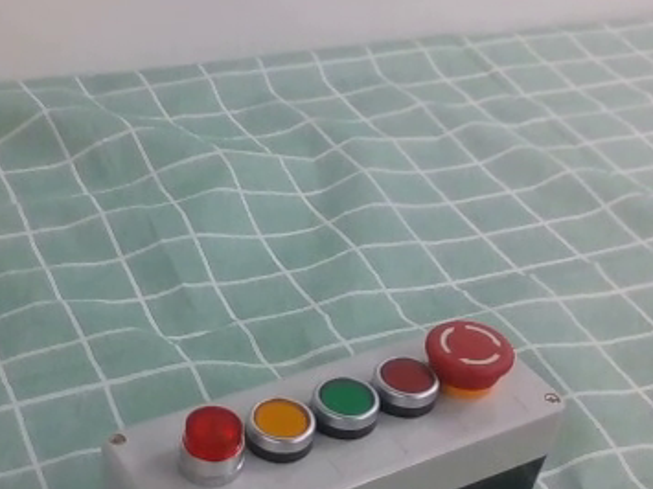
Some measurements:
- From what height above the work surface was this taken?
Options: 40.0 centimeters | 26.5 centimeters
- 40.0 centimeters
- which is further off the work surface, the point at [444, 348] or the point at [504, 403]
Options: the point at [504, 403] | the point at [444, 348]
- the point at [444, 348]
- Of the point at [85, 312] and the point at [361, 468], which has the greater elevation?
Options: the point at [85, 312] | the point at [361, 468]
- the point at [361, 468]
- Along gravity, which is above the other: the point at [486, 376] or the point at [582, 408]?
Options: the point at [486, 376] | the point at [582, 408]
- the point at [486, 376]
